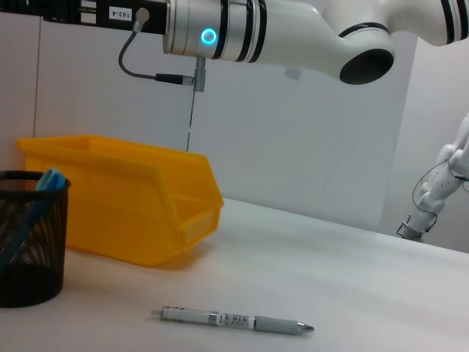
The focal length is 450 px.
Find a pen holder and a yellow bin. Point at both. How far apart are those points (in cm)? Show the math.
Pen holder: at (31, 275), depth: about 39.2 cm
Yellow bin: at (145, 202), depth: about 48.8 cm
Gap across the image: about 9.9 cm
Depth gap = 48.8 - 39.2 = 9.6 cm
Straight-line distance = sqrt(gap across the image^2 + depth gap^2) = sqrt(9.9^2 + 9.6^2) = 13.8 cm
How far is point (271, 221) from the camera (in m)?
0.79
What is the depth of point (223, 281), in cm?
50.2
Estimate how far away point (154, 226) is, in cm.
49.1
